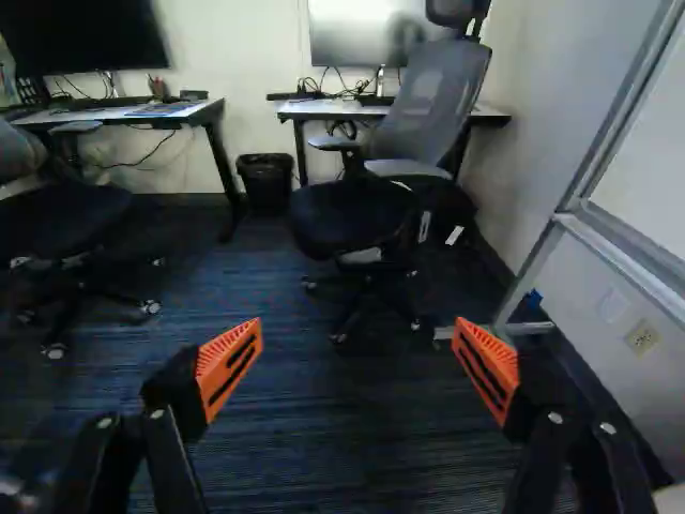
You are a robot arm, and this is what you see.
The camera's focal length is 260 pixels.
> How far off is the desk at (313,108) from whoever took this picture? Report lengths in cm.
Roughly 136.4 cm.
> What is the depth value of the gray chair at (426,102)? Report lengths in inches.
Roughly 34.1 in.
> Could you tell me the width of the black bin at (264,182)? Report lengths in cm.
Roughly 33.5 cm.
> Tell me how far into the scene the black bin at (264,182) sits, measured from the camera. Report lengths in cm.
Roughly 183.0 cm.
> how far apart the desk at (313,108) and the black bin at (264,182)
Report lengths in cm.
Roughly 67.0 cm.
